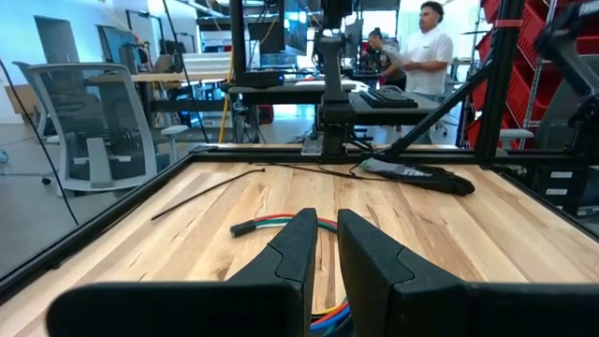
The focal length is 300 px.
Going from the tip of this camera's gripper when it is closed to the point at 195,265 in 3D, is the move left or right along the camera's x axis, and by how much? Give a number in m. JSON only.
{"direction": "left", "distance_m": 0.149}

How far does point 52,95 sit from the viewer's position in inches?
61.46

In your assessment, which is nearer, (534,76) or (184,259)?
(184,259)

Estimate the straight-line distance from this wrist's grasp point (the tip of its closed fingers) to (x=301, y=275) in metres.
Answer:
0.05

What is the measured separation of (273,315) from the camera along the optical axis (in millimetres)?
36

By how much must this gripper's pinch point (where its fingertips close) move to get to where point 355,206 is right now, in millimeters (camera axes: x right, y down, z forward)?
(86, 44, 439)

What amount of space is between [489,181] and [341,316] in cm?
53.2

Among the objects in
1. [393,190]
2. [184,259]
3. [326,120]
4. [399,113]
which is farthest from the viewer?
[399,113]

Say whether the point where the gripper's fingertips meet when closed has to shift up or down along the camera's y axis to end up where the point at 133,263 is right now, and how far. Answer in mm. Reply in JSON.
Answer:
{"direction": "down", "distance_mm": 102}

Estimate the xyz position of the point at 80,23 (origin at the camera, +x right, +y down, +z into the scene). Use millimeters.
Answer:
(-2984, -1984, 4032)

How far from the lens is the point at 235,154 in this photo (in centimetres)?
80.7

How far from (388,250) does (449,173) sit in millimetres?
632

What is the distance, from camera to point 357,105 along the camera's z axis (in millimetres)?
1297

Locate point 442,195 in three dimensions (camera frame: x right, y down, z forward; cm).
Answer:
(27.4, 4.6, 59.1)

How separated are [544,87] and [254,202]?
7.216 feet

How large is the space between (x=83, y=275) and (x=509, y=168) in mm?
913

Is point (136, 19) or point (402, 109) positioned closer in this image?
point (402, 109)

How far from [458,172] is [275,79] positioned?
71.7cm

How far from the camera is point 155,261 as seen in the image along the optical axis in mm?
400

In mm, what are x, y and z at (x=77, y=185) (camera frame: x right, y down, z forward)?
(-1216, 78, 1624)

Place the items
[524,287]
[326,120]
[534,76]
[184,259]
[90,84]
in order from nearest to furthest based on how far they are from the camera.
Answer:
1. [524,287]
2. [184,259]
3. [326,120]
4. [90,84]
5. [534,76]

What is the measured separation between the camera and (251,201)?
0.58 meters

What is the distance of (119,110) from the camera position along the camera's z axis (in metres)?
1.62

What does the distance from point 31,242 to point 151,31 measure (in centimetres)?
365.0

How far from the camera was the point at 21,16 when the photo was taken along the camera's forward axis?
11.435 feet

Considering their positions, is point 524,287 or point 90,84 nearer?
point 524,287

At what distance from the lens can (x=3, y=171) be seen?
9.963 feet
